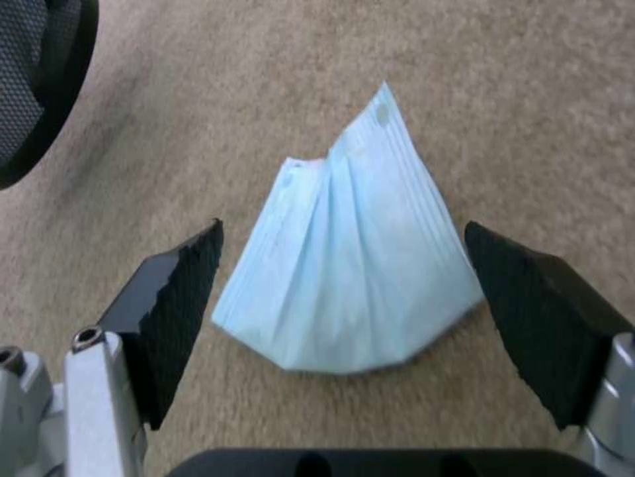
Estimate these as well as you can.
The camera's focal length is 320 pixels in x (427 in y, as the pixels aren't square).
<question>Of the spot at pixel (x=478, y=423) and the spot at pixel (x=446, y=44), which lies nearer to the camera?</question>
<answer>the spot at pixel (x=478, y=423)</answer>
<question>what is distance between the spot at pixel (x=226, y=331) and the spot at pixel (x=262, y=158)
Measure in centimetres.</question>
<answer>9.1 cm</answer>
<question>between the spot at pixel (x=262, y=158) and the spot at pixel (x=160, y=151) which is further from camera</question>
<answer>the spot at pixel (x=160, y=151)</answer>
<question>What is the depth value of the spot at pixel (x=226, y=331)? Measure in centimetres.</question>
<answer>17.3 cm</answer>
